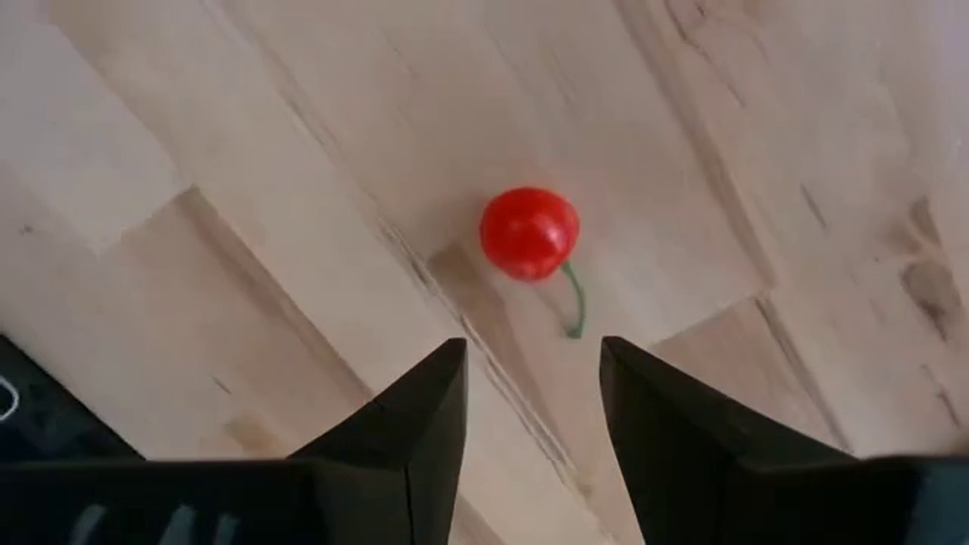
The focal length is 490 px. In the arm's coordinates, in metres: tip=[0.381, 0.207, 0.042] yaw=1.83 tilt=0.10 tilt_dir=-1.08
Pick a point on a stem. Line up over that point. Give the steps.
Stem: at (573, 330)
Spot straight below the gripper: (544, 279)
Offset right in the image ≈ 0.010 m
Offset up in the image ≈ -0.018 m
Image right, in the arm's axes = (cos(yaw), sin(yaw)) = (cos(1.83), sin(1.83)) = (-0.256, 0.967)
Image up, in the arm's axes = (-sin(yaw), cos(yaw)) = (-0.967, -0.256)
Move = offset right · image right + offset up · image up = 0.010 · (-0.256, 0.967) + (-0.018) · (-0.967, -0.256) = (0.015, 0.014) m
Target = tip + move = (0.381, 0.207) + (0.015, 0.014) = (0.396, 0.221) m
Distance to move = √(0.015² + 0.014²) = 0.021 m
Lined up already (within 0.02 m)? 0.021 ≥ 0.02, so no
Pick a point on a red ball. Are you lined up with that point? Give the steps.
Red ball: at (530, 220)
Spot straight below the gripper: (544, 279)
Offset right in the image ≈ -0.004 m
Offset up in the image ≈ 0.024 m
Image right, in the arm's axes = (cos(yaw), sin(yaw)) = (cos(1.83), sin(1.83)) = (-0.256, 0.967)
Image up, in the arm's axes = (-sin(yaw), cos(yaw)) = (-0.967, -0.256)
Move = offset right · image right + offset up · image up = -0.004 · (-0.256, 0.967) + 0.024 · (-0.967, -0.256) = (-0.022, -0.010) m
Target = tip + move = (0.381, 0.207) + (-0.022, -0.010) = (0.359, 0.197) m
Distance to move = √((-0.022)² + (-0.010)²) = 0.024 m
Lined up (within 0.02 m)? 0.024 ≥ 0.02, so no
